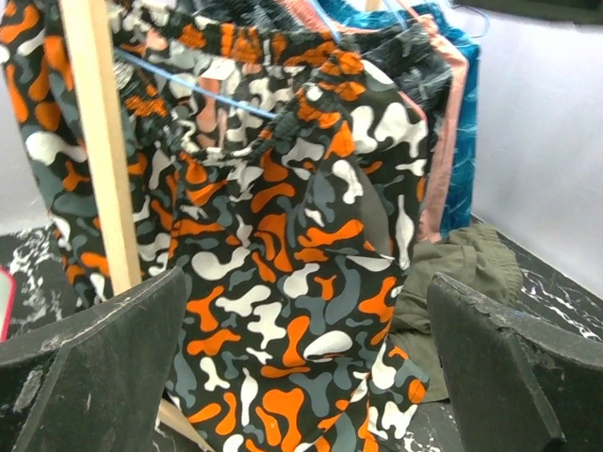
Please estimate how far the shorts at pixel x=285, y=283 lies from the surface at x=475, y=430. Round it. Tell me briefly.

The distance is about 31 cm.

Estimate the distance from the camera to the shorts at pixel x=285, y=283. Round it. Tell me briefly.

Its depth is about 41 cm.

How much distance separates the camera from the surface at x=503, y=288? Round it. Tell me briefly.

60 cm or so.

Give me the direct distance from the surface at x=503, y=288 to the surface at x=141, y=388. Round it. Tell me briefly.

I get 60 cm.

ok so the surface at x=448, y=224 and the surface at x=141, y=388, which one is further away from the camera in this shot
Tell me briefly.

The surface at x=448, y=224 is more distant.

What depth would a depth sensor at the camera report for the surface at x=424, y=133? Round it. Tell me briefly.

Depth: 32 cm.

